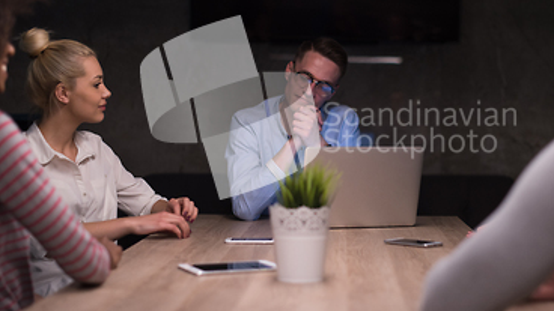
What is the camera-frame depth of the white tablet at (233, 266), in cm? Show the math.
Edges: (181, 269), (276, 265)
Physical span parallel to the image plane: about 20.6 cm
Span in pixels = sqrt((276 - 181)^2 + (269 - 265)^2) = 95 px
Focal length: about 600 px
Distance from the camera = focal length * physical span / span in pixels = 600 * 20.6 / 95 = 130.1 cm
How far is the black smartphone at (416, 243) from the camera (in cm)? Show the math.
Edges: (384, 240), (442, 245)
Physical span parallel to the image plane: about 16.0 cm
Span in pixels = sqrt((442 - 384)^2 + (245 - 240)^2) = 58 px
Distance from the camera = focal length * physical span / span in pixels = 600 * 16.0 / 58 = 165.5 cm
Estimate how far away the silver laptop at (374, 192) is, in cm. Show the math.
Edges: (312, 162), (422, 162)
Physical span parallel to the image plane: about 35.2 cm
Span in pixels = 422 - 312 = 110 px
Distance from the camera = focal length * physical span / span in pixels = 600 * 35.2 / 110 = 192.0 cm
